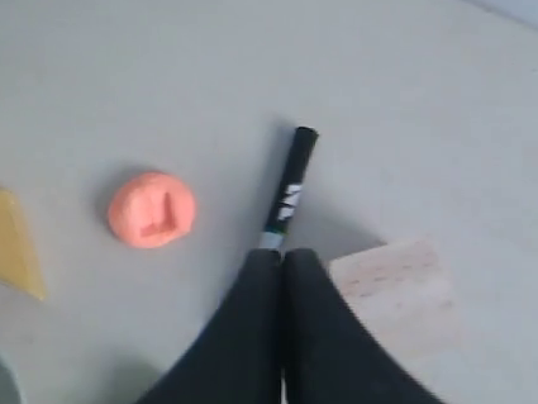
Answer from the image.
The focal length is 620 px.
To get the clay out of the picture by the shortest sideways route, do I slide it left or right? Left
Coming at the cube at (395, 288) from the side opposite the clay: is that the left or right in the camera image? Right
